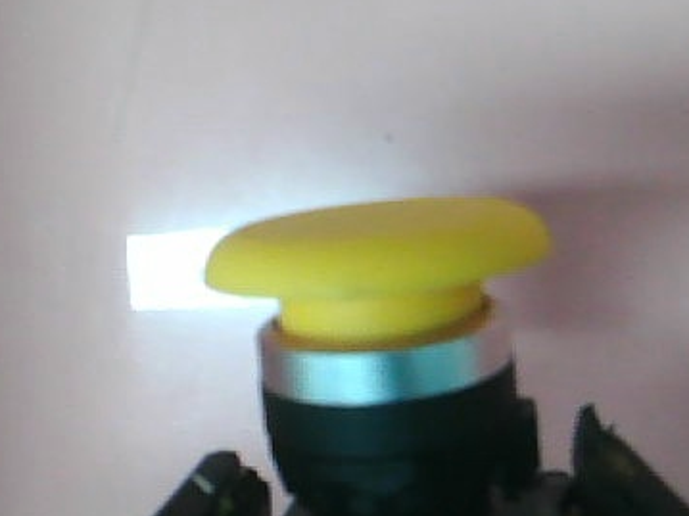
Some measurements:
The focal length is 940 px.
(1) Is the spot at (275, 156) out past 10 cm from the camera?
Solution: Yes.
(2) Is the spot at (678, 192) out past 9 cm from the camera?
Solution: Yes.
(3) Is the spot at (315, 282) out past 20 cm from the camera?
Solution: No.
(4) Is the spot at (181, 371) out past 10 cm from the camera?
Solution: Yes.
